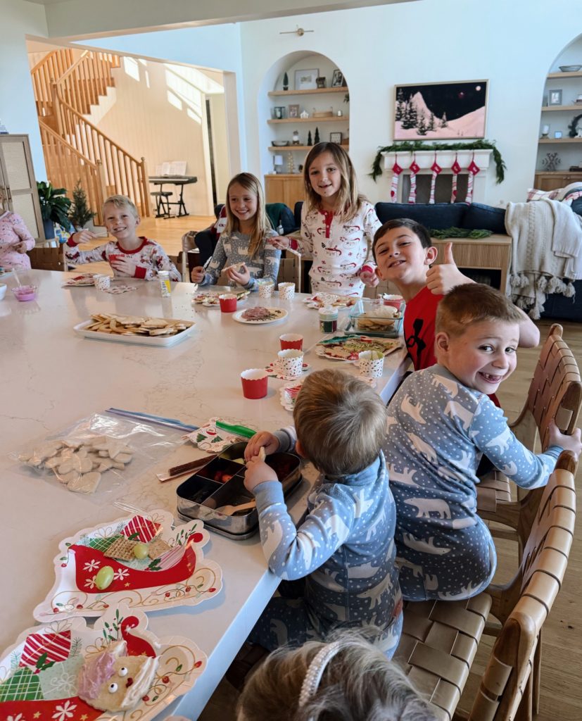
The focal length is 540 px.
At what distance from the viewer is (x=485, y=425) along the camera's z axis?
3.71 ft

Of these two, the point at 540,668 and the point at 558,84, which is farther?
the point at 558,84

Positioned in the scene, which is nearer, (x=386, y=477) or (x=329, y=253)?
(x=386, y=477)

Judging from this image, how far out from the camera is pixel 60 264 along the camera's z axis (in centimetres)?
353

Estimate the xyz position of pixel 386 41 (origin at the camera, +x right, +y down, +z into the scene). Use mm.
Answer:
(1335, -4442, 7562)

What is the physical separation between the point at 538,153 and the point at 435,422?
7865 mm

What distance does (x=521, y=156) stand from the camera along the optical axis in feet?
24.4

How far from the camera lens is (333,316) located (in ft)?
6.23

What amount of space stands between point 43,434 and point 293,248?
2111mm

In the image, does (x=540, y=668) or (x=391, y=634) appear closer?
(x=391, y=634)

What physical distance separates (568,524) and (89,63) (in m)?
11.8

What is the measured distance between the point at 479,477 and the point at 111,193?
897 centimetres

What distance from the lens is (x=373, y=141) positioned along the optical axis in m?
8.04

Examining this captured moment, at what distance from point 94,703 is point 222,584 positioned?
224mm

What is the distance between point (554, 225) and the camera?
4191 mm

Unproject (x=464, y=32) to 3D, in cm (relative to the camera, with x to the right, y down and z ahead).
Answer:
(231, -437, 721)

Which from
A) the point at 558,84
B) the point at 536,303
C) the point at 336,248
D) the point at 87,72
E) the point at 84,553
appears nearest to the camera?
the point at 84,553

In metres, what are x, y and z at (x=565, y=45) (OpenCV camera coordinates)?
(3.46, -3.97, 6.84)

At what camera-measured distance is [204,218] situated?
424 inches

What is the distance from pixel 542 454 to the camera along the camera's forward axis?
123cm

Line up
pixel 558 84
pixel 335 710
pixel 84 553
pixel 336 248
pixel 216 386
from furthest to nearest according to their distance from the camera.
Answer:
pixel 558 84 > pixel 336 248 > pixel 216 386 > pixel 84 553 > pixel 335 710

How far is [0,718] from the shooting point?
636 millimetres

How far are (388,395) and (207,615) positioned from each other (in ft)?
2.90
